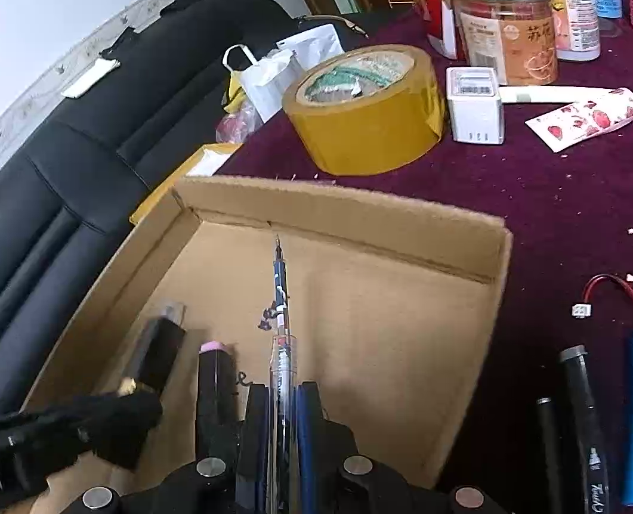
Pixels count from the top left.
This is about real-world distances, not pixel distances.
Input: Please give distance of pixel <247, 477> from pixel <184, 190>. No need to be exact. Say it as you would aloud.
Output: One hundred ninety-three millimetres
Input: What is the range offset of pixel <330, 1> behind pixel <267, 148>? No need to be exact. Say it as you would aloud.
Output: One thousand fifty-nine millimetres
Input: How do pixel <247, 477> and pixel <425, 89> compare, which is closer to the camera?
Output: Pixel <247, 477>
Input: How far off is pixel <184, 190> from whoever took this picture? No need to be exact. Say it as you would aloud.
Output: Two hundred twenty-five millimetres
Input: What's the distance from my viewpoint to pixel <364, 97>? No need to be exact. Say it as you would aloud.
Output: Two hundred four millimetres
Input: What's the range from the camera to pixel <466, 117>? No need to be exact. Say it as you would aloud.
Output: Two hundred seven millimetres
